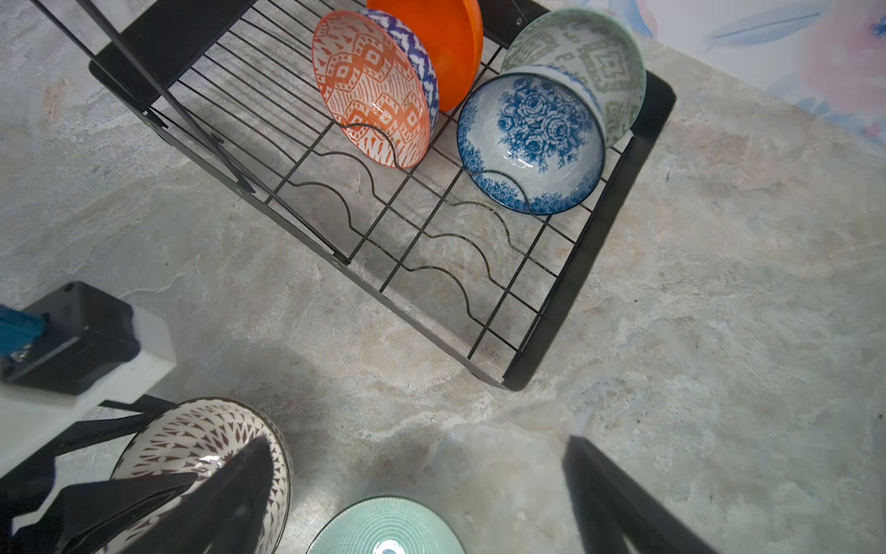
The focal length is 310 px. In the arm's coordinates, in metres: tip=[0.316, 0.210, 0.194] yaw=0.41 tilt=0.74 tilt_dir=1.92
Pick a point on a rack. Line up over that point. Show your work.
Rack: pixel (478, 270)
Where the gripper would land: (405, 398)
Gap right in the image ≈ 0.068 m
Gap up in the image ≈ 0.107 m
Image right, in the arm's axes = (cos(yaw), sin(yaw)) = (cos(0.41), sin(0.41)) = (0.917, 0.399)
Image up, in the arm's axes = (-sin(yaw), cos(yaw)) = (-0.399, 0.917)
Move = gap right * image right + gap up * image up = 0.068 * (0.917, 0.399) + 0.107 * (-0.399, 0.917) = (0.020, 0.125) m
Target = tip + move = (0.316, 0.210) + (0.020, 0.125) = (0.336, 0.335) m
Distance to move = sqrt(0.020^2 + 0.125^2) = 0.127 m
Lined up before moving (within 0.02 m)? 0.127 >= 0.02, so no
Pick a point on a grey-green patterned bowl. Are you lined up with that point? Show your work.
Grey-green patterned bowl: pixel (573, 39)
Where the gripper would land: (405, 398)
Gap right in the image ≈ 0.133 m
Gap up in the image ≈ 0.262 m
Image right, in the arm's axes = (cos(yaw), sin(yaw)) = (cos(0.41), sin(0.41)) = (0.917, 0.399)
Image up, in the arm's axes = (-sin(yaw), cos(yaw)) = (-0.399, 0.917)
Move = gap right * image right + gap up * image up = 0.133 * (0.917, 0.399) + 0.262 * (-0.399, 0.917) = (0.017, 0.293) m
Target = tip + move = (0.316, 0.210) + (0.017, 0.293) = (0.333, 0.503) m
Distance to move = sqrt(0.017^2 + 0.293^2) = 0.293 m
Lined up (within 0.02 m)? 0.293 >= 0.02, so no
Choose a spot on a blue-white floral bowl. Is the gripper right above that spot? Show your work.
Blue-white floral bowl: pixel (530, 133)
Where the gripper would land: (405, 398)
Gap right in the image ≈ 0.110 m
Gap up in the image ≈ 0.213 m
Image right, in the arm's axes = (cos(yaw), sin(yaw)) = (cos(0.41), sin(0.41)) = (0.917, 0.399)
Image up, in the arm's axes = (-sin(yaw), cos(yaw)) = (-0.399, 0.917)
Move = gap right * image right + gap up * image up = 0.110 * (0.917, 0.399) + 0.213 * (-0.399, 0.917) = (0.016, 0.239) m
Target = tip + move = (0.316, 0.210) + (0.016, 0.239) = (0.332, 0.449) m
Distance to move = sqrt(0.016^2 + 0.239^2) = 0.240 m
Lined up (within 0.02 m)? 0.240 >= 0.02, so no
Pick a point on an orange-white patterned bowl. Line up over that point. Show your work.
Orange-white patterned bowl: pixel (367, 79)
Where the gripper would land: (405, 398)
Gap right in the image ≈ -0.037 m
Gap up in the image ≈ 0.264 m
Image right, in the arm's axes = (cos(yaw), sin(yaw)) = (cos(0.41), sin(0.41)) = (0.917, 0.399)
Image up, in the arm's axes = (-sin(yaw), cos(yaw)) = (-0.399, 0.917)
Move = gap right * image right + gap up * image up = -0.037 * (0.917, 0.399) + 0.264 * (-0.399, 0.917) = (-0.139, 0.227) m
Target = tip + move = (0.316, 0.210) + (-0.139, 0.227) = (0.177, 0.437) m
Distance to move = sqrt((-0.139)^2 + 0.227^2) = 0.266 m
Lined up before moving (within 0.02 m)? 0.266 >= 0.02, so no
